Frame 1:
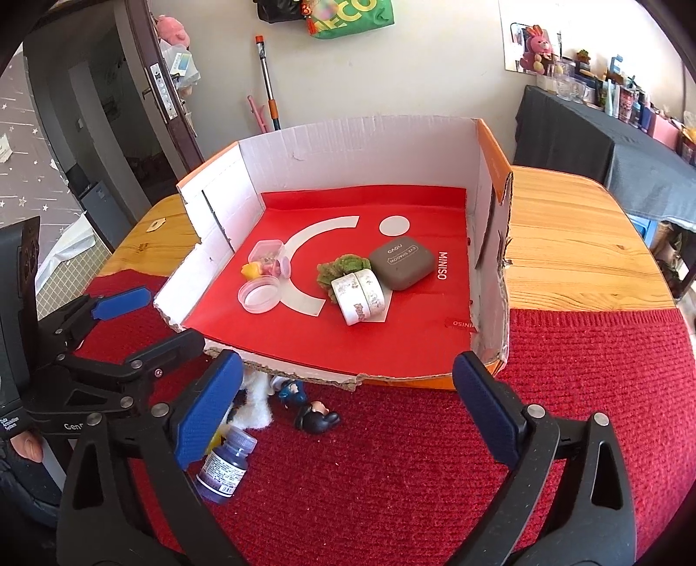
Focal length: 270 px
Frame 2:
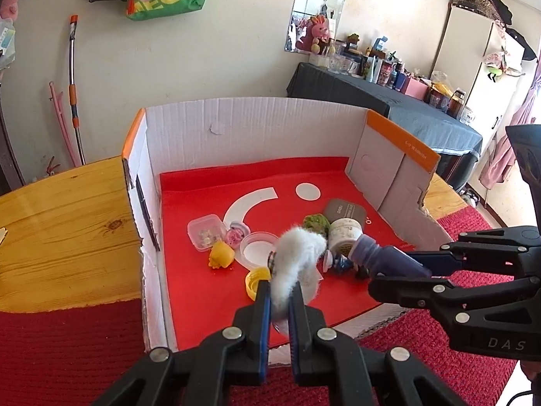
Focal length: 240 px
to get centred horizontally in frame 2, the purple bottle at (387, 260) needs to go left.
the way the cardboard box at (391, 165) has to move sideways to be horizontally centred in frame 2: left.
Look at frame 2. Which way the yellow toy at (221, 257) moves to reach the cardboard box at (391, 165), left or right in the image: right.
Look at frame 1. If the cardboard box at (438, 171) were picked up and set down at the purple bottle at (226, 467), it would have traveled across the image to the left.
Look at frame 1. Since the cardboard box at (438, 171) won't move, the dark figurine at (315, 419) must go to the right in the image to meet it.
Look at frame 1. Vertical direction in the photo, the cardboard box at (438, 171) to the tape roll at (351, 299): down.
